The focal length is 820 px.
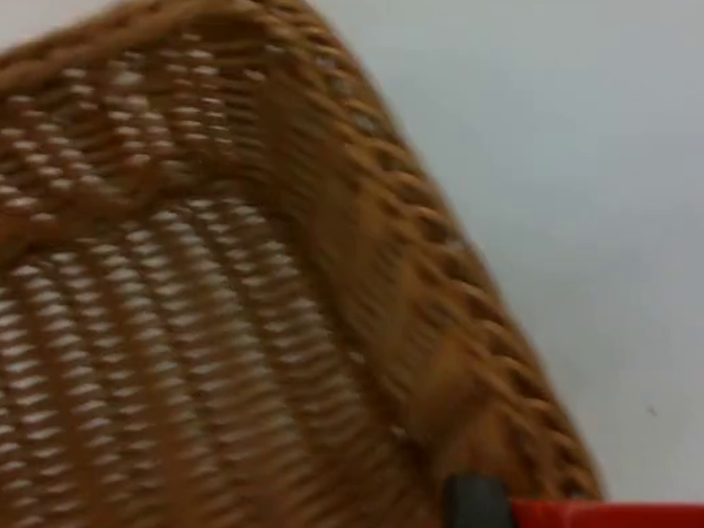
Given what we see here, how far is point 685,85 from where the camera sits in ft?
1.62

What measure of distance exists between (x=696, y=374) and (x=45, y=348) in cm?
32.2

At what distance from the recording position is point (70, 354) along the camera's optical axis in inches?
14.19

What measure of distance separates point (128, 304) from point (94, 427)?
0.06m

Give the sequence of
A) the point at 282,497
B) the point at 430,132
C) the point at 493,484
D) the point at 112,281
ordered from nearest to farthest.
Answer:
1. the point at 493,484
2. the point at 282,497
3. the point at 112,281
4. the point at 430,132

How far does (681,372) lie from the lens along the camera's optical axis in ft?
1.40

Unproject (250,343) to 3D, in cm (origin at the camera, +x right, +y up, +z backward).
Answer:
(-4.6, -3.6, -36.9)

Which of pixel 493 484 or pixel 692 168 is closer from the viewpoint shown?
pixel 493 484

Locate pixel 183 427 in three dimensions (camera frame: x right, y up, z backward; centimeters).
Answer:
(-7.3, -7.1, -35.2)

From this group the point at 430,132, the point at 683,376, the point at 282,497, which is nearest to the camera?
the point at 282,497

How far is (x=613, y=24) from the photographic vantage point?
0.51 metres

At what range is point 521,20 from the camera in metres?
0.50

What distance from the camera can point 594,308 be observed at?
0.44 metres

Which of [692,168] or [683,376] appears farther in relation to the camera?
[692,168]

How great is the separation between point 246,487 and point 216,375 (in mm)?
51

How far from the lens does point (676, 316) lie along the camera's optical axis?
0.44m

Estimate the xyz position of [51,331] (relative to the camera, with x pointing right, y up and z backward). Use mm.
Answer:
(-132, -30, -364)

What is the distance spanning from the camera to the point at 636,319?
1.434 ft

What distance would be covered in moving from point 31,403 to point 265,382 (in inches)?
3.90

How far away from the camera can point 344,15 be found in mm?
496

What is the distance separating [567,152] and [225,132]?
0.21 meters

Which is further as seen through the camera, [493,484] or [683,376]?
[683,376]

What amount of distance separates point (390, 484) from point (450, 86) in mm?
243
